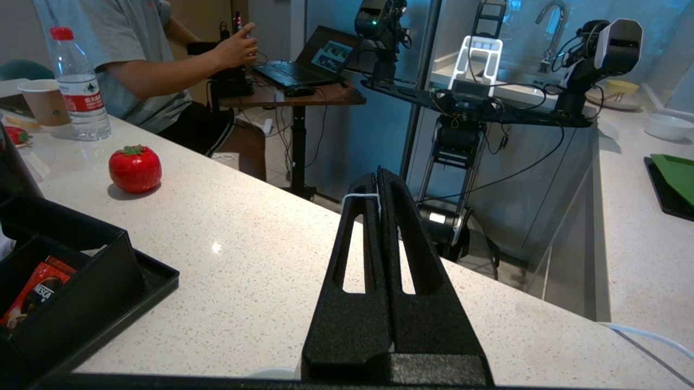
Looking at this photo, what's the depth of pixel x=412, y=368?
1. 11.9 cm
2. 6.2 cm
2.
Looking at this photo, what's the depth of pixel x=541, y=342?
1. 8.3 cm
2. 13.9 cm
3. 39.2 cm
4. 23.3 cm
3.
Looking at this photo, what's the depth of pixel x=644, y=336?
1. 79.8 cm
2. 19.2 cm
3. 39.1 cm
3.
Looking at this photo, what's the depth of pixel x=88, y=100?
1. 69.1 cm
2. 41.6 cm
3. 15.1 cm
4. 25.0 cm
1.
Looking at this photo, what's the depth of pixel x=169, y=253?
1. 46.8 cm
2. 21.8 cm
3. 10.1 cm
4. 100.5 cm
1.
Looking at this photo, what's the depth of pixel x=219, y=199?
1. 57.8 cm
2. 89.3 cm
1.
